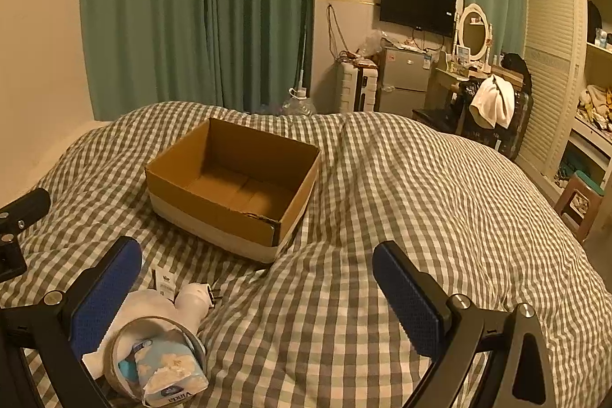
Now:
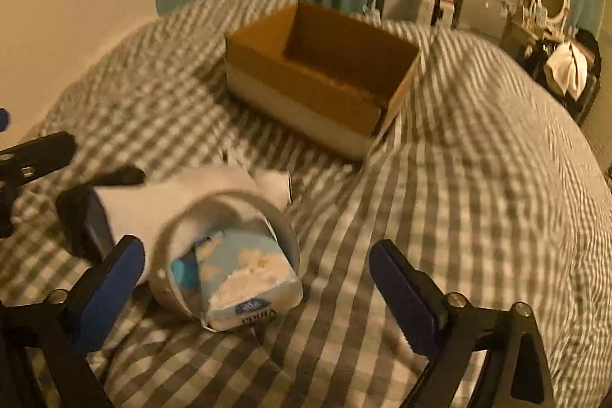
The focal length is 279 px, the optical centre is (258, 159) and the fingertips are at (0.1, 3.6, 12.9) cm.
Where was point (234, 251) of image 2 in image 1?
[158, 355]
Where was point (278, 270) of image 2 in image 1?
[187, 367]
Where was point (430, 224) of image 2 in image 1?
[309, 323]
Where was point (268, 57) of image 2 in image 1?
[180, 187]
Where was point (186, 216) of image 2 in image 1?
[123, 333]
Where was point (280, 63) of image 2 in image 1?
[190, 192]
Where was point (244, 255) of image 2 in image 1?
[164, 357]
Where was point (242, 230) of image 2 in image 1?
[164, 339]
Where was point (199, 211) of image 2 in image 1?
[132, 329]
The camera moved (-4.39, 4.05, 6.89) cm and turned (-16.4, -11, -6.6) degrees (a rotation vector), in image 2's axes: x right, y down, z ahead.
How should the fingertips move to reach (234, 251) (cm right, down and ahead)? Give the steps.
In image 1: (158, 355)
Lens distortion: too large to triangulate
Depth by eye ≈ 16.1 cm
Right of the camera ≈ -1.4 cm
Down from the camera ≈ 5.5 cm
From the fingertips = (right, down, depth) - fingertips = (-1.4, 5.5, 16.1) - (0.1, 3.6, 12.9) = (-1.5, 1.9, 3.2) cm
Between the fingers? no
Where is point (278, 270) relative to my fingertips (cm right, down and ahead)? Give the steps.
In image 1: (187, 367)
Lens distortion: too large to triangulate
Depth by eye ≈ 14.6 cm
Right of the camera ≈ 1.1 cm
Down from the camera ≈ 6.1 cm
From the fingertips = (right, down, depth) - fingertips = (1.1, 6.1, 14.6) - (0.1, 3.6, 12.9) = (1.0, 2.5, 1.7) cm
Between the fingers? no
